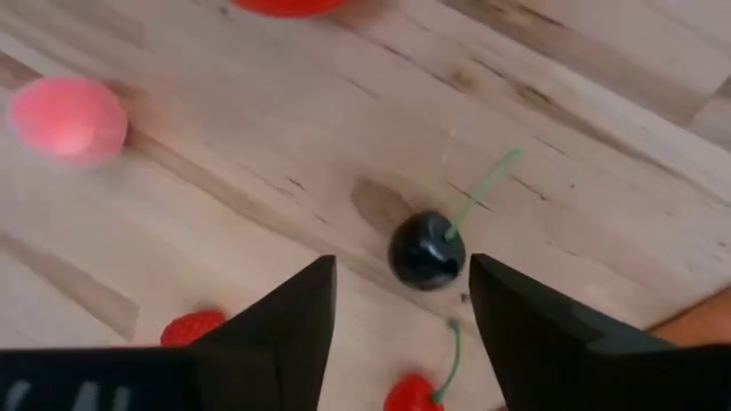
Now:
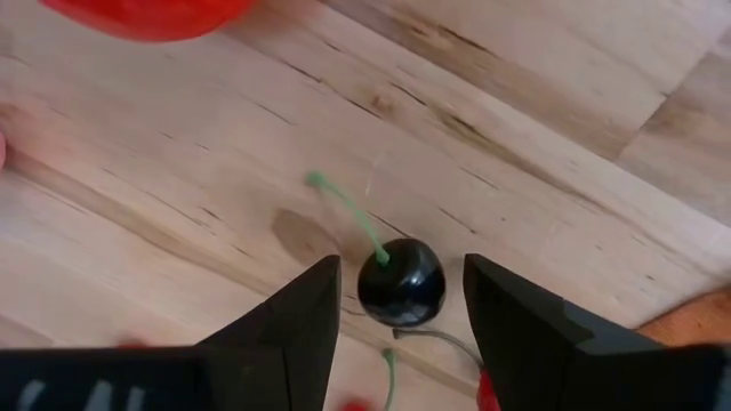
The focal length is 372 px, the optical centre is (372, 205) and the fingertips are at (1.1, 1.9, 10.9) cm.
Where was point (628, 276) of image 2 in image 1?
[699, 243]
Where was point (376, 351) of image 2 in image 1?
[442, 320]
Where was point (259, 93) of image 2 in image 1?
[352, 70]
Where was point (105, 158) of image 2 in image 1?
[208, 134]
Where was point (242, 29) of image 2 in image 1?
[341, 14]
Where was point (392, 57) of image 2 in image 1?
[475, 35]
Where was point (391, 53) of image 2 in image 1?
[474, 31]
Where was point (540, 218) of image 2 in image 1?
[610, 185]
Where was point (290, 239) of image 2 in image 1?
[367, 206]
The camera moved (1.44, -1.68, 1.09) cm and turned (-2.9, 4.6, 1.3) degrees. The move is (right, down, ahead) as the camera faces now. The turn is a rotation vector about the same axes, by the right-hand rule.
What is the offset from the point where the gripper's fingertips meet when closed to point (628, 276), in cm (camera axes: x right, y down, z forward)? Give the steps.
Match in image 1: (699, 243)
Lens distortion: small
With the camera's turn undone = (699, 243) rotated by (2.9, -4.6, -1.3) degrees = (649, 216)
Shift in y = 216 − 276 = -60 px
Pixels from centre = 216 − 205 = 11 px
Depth = (focal length × move down − pixels from centre × move ahead) ÷ shift = (372 × (-1.68) − 11 × 1.09) ÷ (-60) = (-624.96 − 11.99) ÷ (-60) = -636.95 ÷ (-60) = 10.6 cm
Right of the camera = (x − centre x) × depth ÷ focal length = (628 − 372) × 10.6 ÷ 372 = 7.3 cm
Down from the camera = (y − centre y) × depth ÷ focal length = (276 − 205) × 10.6 ÷ 372 = 2.0 cm
From the fingertips = (right, down, depth) − fingertips = (7.3, 2.0, 10.6) − (1.1, 1.9, 10.9) = (6.2, 0.1, -0.3) cm
Between the fingers? no
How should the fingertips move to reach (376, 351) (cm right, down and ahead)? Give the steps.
Match in image 1: (442, 320)
Lens distortion: small
With the camera's turn undone = (442, 320) rotated by (2.9, -4.6, -1.3) degrees = (413, 297)
Shift in y = 297 − 351 = -54 px
Pixels from centre = 297 − 205 = 92 px
Depth = (focal length × move down − pixels from centre × move ahead) ÷ shift = (372 × (-1.68) − 92 × 1.09) ÷ (-54) = (-624.96 − 100.28) ÷ (-54) = -725.24 ÷ (-54) = 13.4 cm
Right of the camera = (x − centre x) × depth ÷ focal length = (376 − 372) × 13.4 ÷ 372 = 0.1 cm
Down from the camera = (y − centre y) × depth ÷ focal length = (351 − 205) × 13.4 ÷ 372 = 5.3 cm
From the fingertips = (right, down, depth) − fingertips = (0.1, 5.3, 13.4) − (1.1, 1.9, 10.9) = (-1.0, 3.4, 2.5) cm
Between the fingers? no
